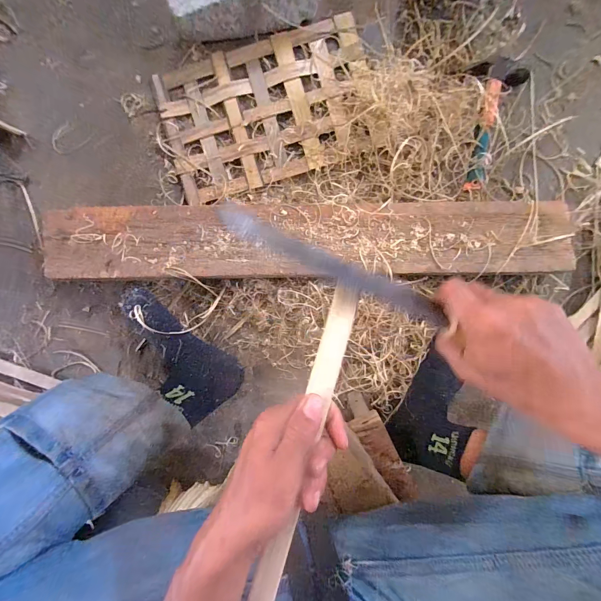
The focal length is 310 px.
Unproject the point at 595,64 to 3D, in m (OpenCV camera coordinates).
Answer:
(0.487, -0.390, 0.511)

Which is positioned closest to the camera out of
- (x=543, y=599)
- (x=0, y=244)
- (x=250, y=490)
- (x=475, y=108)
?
(x=250, y=490)

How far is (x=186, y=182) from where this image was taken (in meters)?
0.516

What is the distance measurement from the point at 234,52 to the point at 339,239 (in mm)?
356

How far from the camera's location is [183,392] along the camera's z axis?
0.430m

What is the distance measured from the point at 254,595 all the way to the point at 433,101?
0.614 metres

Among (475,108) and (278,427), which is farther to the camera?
(475,108)

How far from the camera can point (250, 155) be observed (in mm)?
513

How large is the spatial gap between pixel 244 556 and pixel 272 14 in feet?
2.192

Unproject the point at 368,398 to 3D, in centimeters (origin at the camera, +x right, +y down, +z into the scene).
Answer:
(11.8, 17.1, 53.9)

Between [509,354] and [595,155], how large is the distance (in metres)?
0.554

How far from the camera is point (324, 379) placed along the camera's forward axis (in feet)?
0.781

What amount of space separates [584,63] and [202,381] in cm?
80.3

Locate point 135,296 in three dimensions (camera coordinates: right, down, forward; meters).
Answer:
(-0.250, -0.005, 0.470)

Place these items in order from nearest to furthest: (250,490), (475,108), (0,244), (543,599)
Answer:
(250,490), (543,599), (475,108), (0,244)

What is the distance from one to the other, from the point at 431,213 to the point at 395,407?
1.068ft

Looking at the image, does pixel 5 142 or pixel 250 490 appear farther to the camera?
pixel 5 142

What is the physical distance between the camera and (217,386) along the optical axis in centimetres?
46.9

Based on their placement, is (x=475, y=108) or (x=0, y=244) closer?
(x=475, y=108)

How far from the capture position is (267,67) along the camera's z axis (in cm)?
51.0

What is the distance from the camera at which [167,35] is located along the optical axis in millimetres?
512

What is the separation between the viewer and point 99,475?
0.326 m

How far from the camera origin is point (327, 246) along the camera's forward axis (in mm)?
489
